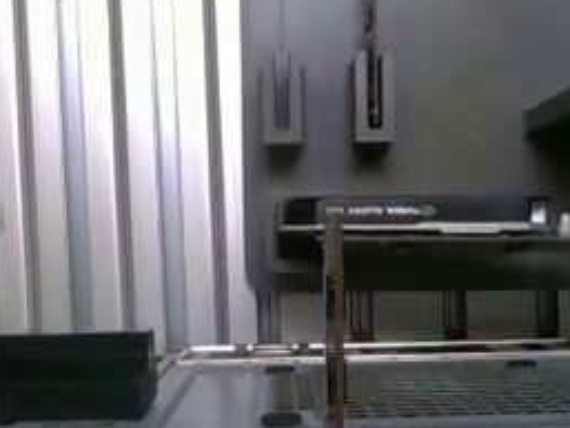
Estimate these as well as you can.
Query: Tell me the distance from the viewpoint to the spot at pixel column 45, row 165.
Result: ~0.368 meters.
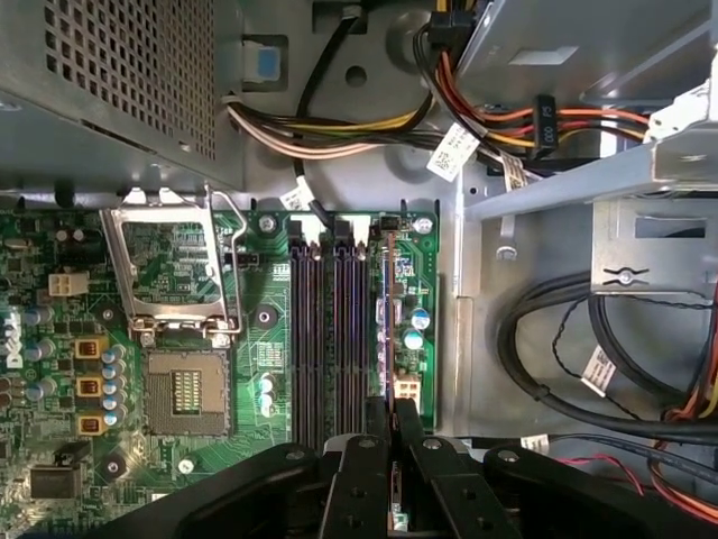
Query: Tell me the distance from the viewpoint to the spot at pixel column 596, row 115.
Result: ~0.185 meters.
